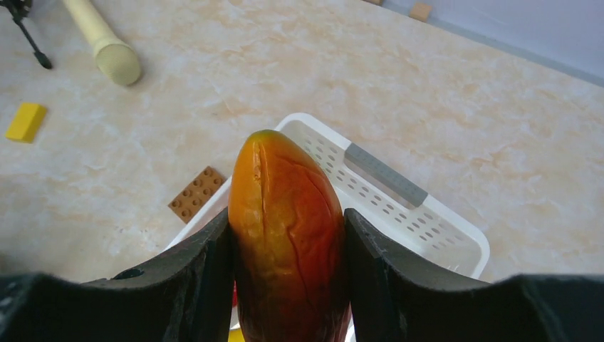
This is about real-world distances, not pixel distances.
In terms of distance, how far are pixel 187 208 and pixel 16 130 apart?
0.801 ft

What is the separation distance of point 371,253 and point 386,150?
11.46 inches

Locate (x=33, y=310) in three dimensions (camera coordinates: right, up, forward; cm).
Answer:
(-3.1, -1.6, 3.6)

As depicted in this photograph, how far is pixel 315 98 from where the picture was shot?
398 mm

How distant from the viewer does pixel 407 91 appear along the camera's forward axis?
39.9cm

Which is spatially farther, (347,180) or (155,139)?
(155,139)

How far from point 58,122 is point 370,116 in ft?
1.313

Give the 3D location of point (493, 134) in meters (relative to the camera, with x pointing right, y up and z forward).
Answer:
(0.235, 0.048, 0.376)

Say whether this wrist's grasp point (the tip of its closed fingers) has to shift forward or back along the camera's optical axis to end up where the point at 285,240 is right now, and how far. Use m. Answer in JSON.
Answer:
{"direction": "back", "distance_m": 0.043}

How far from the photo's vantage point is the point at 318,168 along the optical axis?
0.413ft

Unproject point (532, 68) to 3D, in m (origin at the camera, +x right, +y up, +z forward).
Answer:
(0.310, 0.140, 0.409)

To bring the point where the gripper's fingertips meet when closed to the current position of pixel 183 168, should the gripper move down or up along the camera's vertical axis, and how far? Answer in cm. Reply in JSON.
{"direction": "up", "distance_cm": 2.6}

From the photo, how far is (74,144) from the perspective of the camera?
380mm

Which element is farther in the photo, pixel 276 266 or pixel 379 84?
pixel 379 84

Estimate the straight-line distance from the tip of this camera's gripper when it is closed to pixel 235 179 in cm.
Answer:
4.1

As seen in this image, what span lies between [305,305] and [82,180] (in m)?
0.371

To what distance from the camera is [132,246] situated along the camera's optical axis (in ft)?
1.099

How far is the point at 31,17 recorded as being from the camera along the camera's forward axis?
0.456 m

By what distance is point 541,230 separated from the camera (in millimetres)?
333

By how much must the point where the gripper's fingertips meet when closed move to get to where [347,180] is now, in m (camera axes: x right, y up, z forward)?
(0.051, 0.013, 0.174)

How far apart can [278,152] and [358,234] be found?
1.64 inches

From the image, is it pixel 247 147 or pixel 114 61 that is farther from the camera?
pixel 114 61

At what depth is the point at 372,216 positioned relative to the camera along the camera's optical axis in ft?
1.124

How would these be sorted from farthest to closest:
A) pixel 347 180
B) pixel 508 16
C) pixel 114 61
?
pixel 508 16 > pixel 114 61 > pixel 347 180

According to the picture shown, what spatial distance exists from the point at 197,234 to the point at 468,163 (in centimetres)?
34.7

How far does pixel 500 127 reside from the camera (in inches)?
14.92

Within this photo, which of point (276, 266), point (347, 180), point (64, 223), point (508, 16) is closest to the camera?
point (276, 266)
